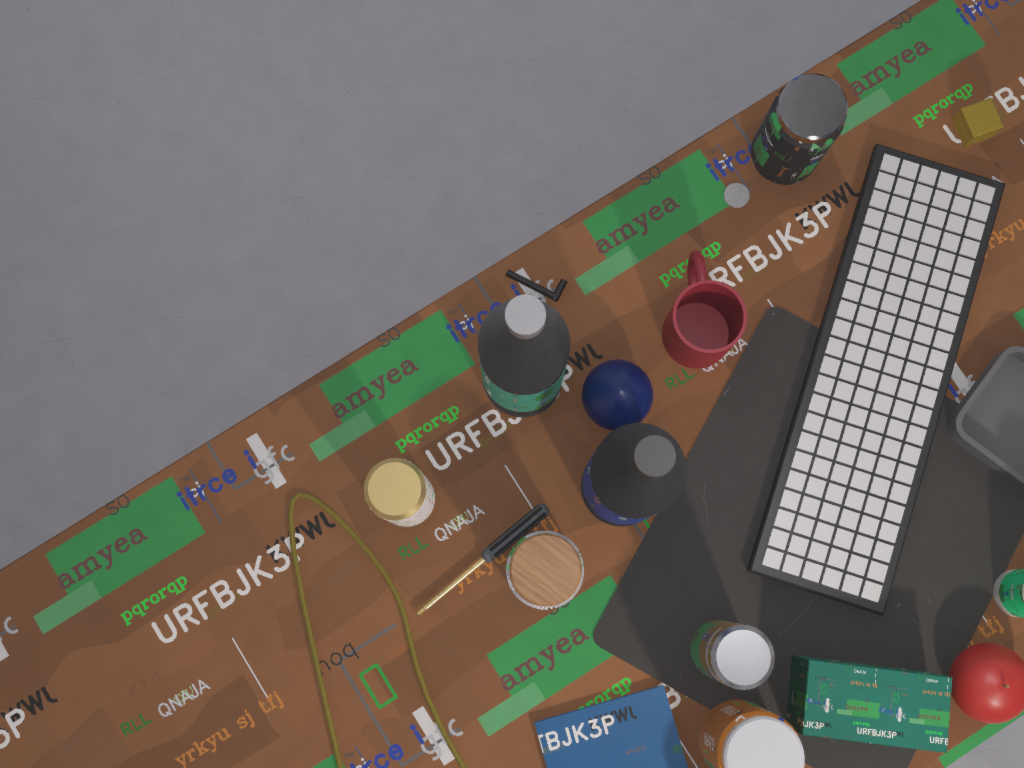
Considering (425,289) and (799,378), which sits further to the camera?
(425,289)

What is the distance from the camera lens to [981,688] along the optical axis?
3.758 feet

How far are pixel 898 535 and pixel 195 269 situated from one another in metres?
1.108

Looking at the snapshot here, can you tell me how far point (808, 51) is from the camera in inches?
76.49

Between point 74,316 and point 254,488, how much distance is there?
780 millimetres

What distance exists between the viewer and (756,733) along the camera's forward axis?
107.0cm

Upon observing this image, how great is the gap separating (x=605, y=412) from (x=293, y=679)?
14.95 inches

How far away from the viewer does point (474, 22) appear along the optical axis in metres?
1.950

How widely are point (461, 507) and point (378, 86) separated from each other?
2.984 ft

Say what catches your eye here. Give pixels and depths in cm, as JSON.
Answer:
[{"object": "jar", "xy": [799, 128], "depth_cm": 115.0}, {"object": "screwdriver", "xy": [495, 549], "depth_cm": 121.3}]

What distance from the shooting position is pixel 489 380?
3.623ft

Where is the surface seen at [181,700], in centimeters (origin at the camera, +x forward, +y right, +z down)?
(120.6, -30.5, 29.2)

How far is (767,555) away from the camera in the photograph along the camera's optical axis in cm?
120.7

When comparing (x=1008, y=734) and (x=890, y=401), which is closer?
(x=890, y=401)

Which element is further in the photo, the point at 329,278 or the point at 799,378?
the point at 329,278

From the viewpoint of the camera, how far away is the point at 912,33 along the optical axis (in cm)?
130.3

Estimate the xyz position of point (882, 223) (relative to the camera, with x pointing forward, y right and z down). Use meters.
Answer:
(1.257, 0.357, -0.155)

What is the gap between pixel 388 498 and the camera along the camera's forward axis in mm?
1100
